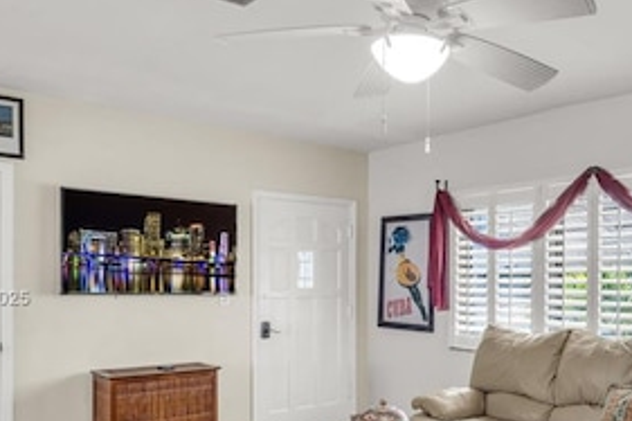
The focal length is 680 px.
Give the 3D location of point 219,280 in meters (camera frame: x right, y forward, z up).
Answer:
(-0.75, 5.84, -0.59)

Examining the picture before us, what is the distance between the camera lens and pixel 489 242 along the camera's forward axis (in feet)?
17.0

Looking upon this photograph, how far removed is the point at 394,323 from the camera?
6.24m

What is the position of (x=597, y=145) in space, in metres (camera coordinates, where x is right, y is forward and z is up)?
(1.96, 4.55, 0.47)

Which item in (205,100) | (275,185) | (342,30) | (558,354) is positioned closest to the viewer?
(342,30)

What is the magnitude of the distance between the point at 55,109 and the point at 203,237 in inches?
52.6

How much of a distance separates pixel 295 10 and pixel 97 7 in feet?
3.06

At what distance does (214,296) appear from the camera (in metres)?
5.82

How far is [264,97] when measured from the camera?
5.02m

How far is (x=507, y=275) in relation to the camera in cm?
515

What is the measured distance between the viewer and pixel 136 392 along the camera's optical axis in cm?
499

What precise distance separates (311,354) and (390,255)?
1166 millimetres

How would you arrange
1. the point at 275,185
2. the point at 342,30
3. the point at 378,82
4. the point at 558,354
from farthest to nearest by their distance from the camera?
the point at 275,185, the point at 558,354, the point at 378,82, the point at 342,30

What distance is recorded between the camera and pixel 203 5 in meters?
3.47

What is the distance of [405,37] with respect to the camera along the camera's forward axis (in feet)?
8.24

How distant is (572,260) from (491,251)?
810 millimetres

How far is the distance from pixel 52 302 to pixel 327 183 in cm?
249

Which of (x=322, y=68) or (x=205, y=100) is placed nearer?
(x=322, y=68)

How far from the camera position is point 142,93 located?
5.09m

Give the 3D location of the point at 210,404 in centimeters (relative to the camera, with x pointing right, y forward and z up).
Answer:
(-77, 525, -147)

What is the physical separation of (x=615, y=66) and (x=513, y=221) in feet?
5.29

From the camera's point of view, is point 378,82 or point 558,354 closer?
point 378,82

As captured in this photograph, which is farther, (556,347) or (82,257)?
(82,257)
